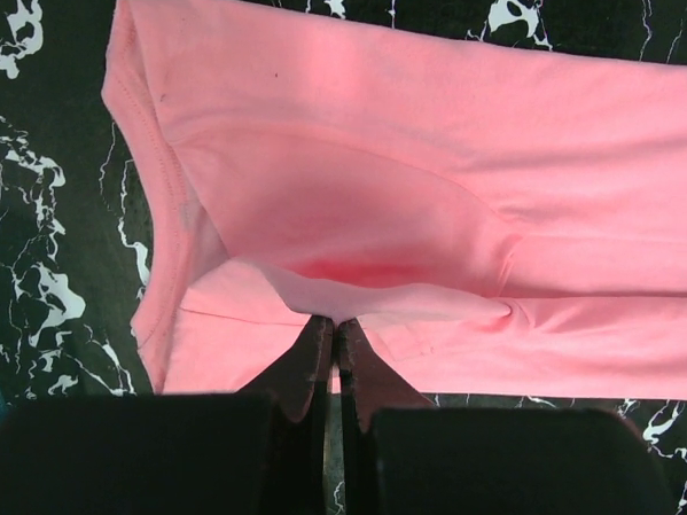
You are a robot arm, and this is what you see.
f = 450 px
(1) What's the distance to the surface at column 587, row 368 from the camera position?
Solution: roughly 0.31 m
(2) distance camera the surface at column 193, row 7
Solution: roughly 0.21 m
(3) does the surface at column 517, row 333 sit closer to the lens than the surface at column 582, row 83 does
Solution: nope
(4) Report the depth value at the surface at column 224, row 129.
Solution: roughly 0.24 m
